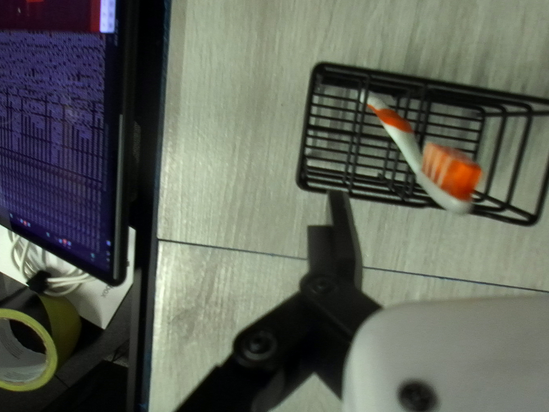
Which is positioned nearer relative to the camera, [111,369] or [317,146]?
[317,146]

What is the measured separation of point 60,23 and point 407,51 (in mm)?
250

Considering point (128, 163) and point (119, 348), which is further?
point (119, 348)

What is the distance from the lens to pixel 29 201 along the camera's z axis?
1.209 feet

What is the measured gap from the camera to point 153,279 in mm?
329

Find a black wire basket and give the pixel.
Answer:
[358, 190]

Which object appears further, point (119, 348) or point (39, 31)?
point (119, 348)

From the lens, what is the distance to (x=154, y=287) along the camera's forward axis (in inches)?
13.02

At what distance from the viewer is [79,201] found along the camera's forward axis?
32.3 centimetres

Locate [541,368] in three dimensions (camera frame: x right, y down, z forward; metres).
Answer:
(0.045, 0.028, 0.067)

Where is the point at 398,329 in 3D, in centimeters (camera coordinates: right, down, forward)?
(2.4, 2.3, 7.7)

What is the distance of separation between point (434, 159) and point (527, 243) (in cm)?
20.4

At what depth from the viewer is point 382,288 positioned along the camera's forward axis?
31.3cm

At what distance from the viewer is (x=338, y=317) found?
0.321 feet

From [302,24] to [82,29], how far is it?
154mm

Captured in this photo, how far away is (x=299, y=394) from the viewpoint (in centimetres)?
33.7

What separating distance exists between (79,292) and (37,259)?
0.188 ft

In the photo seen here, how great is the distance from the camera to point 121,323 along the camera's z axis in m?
0.494
